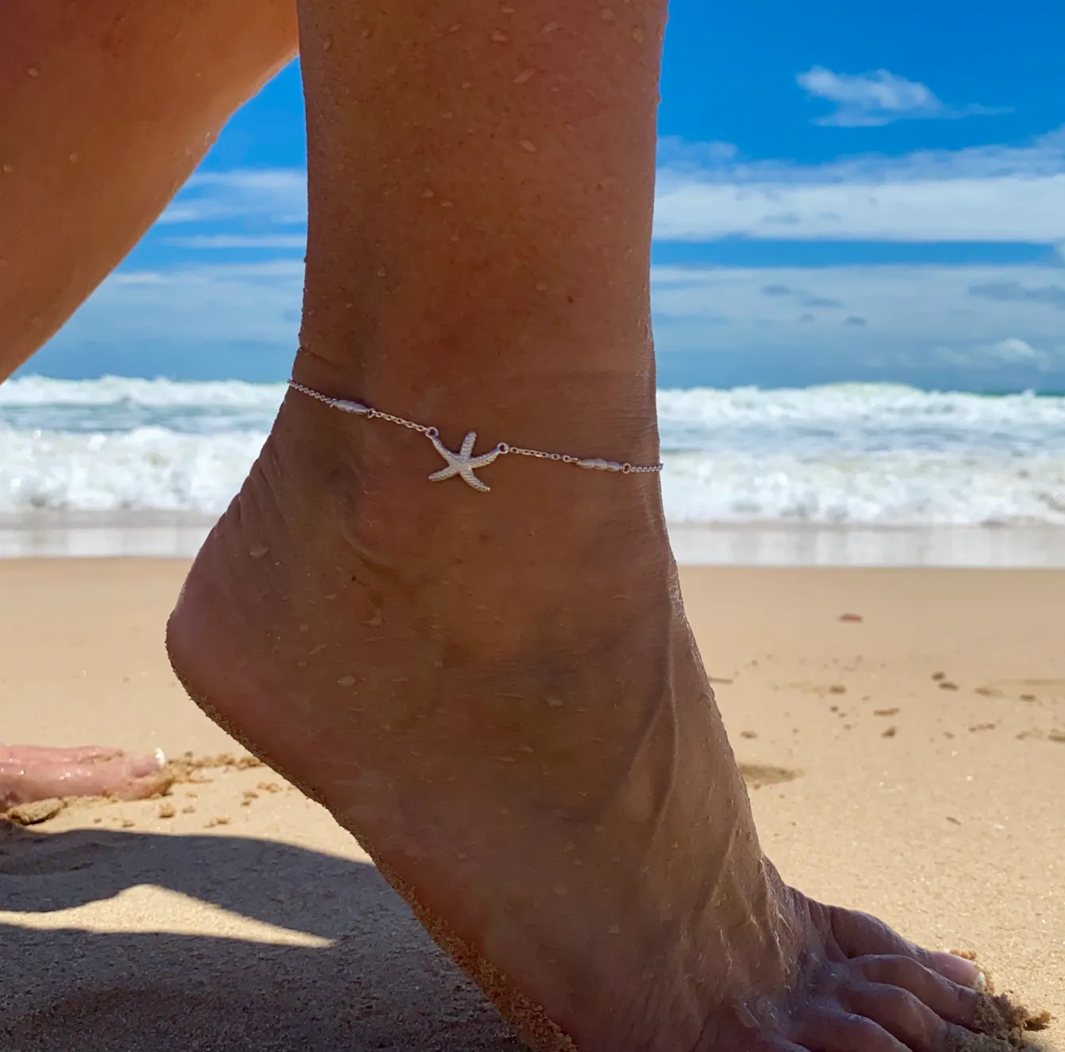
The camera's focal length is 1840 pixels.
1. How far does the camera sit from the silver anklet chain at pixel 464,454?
About 39.7 centimeters from the camera.
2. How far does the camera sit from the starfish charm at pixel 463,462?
About 39.7 centimeters from the camera.
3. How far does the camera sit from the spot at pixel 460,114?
About 38.1 centimeters from the camera.
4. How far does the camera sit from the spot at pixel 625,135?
About 39.1 centimeters from the camera.
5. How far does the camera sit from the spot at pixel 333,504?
About 41.1 centimeters from the camera.
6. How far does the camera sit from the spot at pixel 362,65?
About 38.4 centimeters from the camera.
